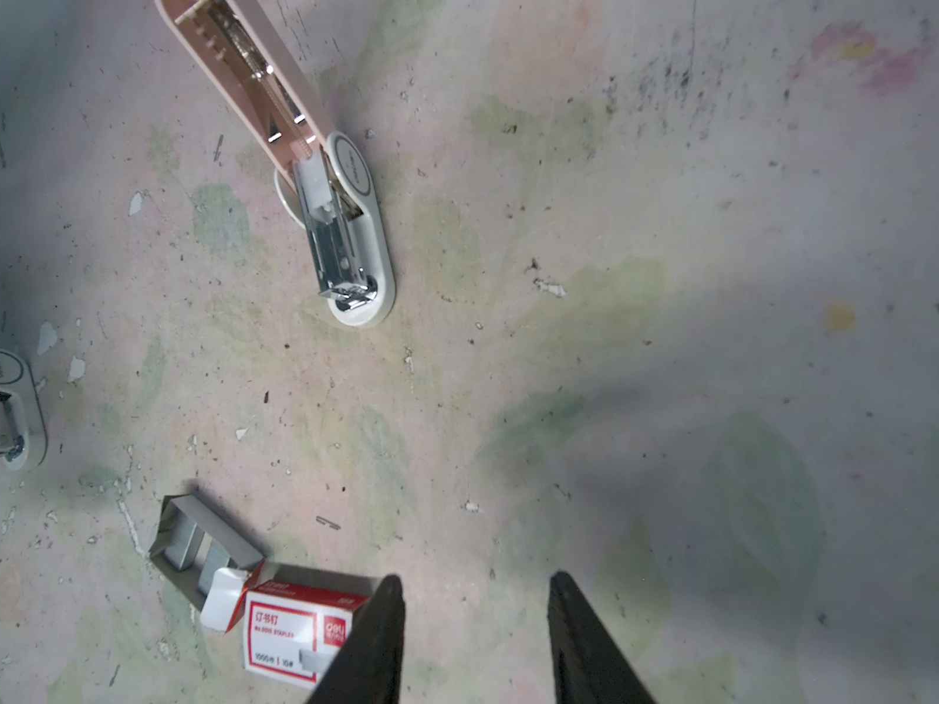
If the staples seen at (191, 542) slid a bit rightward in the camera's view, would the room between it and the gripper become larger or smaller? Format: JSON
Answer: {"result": "smaller"}
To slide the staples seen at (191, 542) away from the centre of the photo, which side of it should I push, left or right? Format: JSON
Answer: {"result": "right"}
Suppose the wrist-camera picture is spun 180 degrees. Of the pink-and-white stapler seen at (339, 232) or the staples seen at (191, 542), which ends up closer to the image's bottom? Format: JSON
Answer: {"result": "the pink-and-white stapler"}
